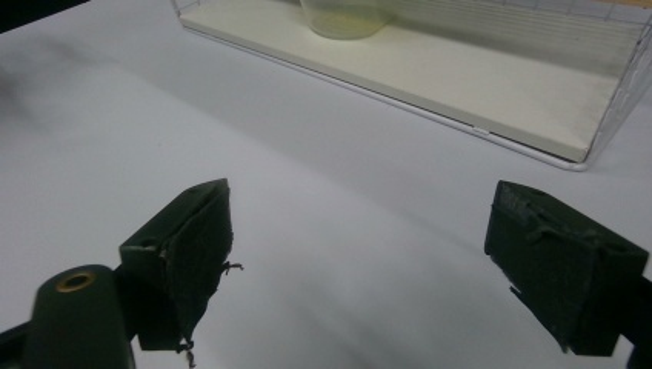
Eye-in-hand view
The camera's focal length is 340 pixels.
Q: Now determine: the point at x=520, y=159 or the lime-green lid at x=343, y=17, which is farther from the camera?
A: lime-green lid at x=343, y=17
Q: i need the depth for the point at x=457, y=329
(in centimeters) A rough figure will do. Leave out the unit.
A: 14
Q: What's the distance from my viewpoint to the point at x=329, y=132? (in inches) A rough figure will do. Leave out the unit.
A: 9
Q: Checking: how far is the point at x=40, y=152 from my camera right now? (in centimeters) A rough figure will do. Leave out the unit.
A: 25
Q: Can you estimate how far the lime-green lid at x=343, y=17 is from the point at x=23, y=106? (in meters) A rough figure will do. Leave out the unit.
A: 0.30
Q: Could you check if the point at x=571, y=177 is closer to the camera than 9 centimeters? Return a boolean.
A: false
